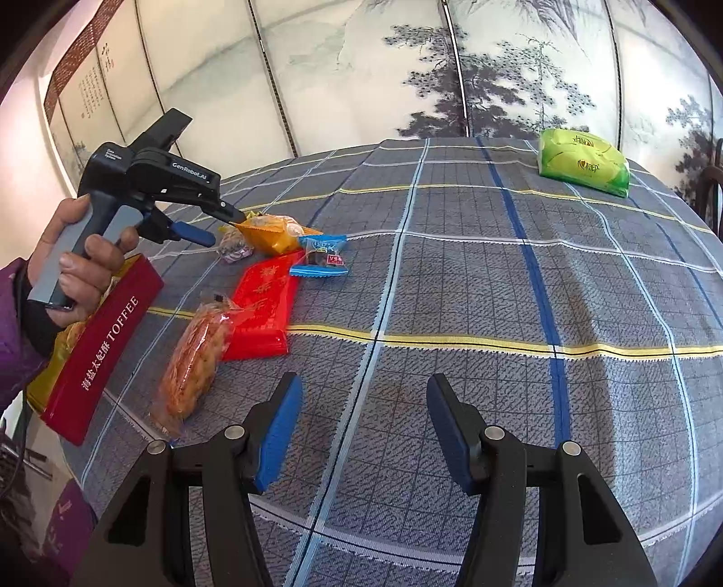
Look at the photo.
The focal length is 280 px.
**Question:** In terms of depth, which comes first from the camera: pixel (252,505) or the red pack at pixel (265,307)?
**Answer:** Pixel (252,505)

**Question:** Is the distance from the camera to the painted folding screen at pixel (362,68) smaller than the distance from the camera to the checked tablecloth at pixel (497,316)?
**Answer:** No

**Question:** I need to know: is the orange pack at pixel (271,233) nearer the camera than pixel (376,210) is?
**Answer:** Yes

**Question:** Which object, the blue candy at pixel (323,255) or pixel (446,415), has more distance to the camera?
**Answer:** The blue candy at pixel (323,255)

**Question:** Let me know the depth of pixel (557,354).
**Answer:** 12.2 cm

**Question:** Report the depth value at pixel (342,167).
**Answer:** 42.9 cm

